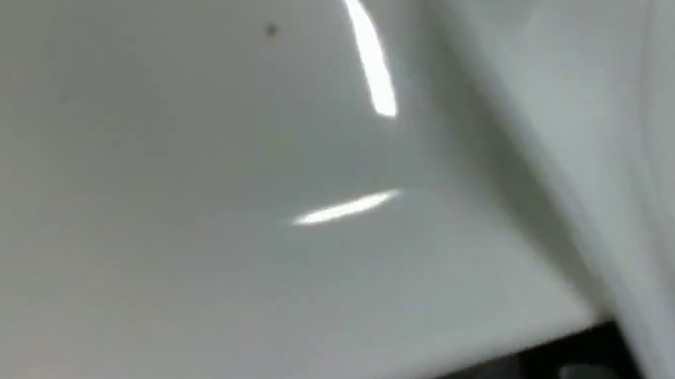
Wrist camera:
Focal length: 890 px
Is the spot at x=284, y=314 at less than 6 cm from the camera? No.
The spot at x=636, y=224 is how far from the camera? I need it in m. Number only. 0.15
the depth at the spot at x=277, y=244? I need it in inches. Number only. 6
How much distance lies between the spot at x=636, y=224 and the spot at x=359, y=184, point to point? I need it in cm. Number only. 5
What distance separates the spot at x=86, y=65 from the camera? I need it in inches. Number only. 5
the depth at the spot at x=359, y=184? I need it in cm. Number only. 15
